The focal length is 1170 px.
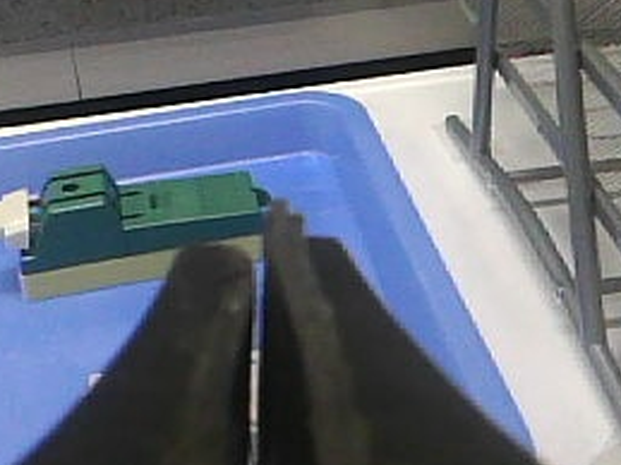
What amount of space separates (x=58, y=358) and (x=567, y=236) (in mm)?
245

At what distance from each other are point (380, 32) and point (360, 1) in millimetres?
28

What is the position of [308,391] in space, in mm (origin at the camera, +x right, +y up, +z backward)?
(0, -12, -92)

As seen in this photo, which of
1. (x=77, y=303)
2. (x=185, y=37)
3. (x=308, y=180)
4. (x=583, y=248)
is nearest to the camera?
(x=583, y=248)

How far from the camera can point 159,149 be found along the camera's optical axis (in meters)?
0.666

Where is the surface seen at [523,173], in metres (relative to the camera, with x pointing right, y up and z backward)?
(0.111, 0.031, -0.619)

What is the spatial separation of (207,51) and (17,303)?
234 millimetres

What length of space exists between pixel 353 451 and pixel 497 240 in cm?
52.7

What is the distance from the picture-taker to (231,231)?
58.2 centimetres

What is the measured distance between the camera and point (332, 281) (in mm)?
106

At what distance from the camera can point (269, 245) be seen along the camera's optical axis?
12.3 cm

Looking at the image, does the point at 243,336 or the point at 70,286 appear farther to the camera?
the point at 70,286

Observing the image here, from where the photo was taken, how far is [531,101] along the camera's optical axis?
0.569m

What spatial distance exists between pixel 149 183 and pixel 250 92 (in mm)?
132

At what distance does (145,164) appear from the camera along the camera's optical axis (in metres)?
0.667

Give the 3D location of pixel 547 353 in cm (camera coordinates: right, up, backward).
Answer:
(10.1, -5.0, -52.5)

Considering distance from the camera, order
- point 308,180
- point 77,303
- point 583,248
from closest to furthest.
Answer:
1. point 583,248
2. point 77,303
3. point 308,180

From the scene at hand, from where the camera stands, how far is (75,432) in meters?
0.084

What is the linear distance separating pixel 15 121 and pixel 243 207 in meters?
0.241

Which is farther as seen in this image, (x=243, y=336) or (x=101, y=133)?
(x=101, y=133)

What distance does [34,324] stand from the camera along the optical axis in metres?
0.564

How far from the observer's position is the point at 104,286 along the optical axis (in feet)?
1.907

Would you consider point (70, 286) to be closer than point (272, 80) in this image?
Yes
